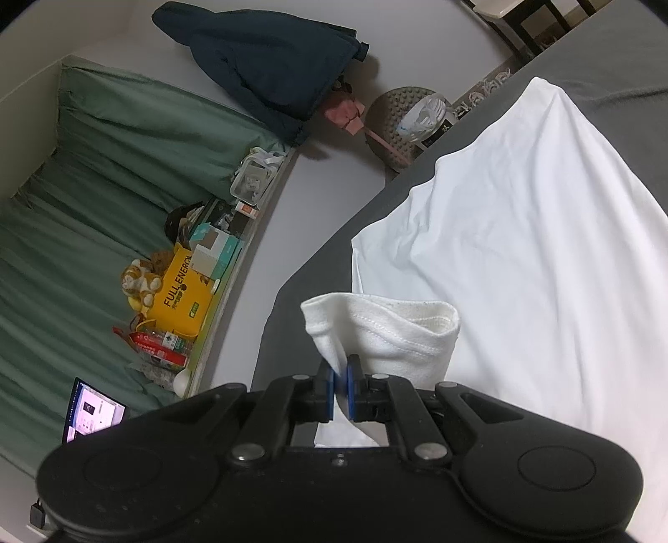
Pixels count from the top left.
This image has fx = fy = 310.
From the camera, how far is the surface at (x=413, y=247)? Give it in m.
0.311 m
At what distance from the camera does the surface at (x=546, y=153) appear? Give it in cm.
20.3 cm
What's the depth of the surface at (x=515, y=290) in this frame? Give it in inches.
8.0 in
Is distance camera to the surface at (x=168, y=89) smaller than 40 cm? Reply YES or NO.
NO
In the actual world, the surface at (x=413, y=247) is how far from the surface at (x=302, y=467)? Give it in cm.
28.1 cm
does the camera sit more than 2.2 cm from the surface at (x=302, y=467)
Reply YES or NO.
YES
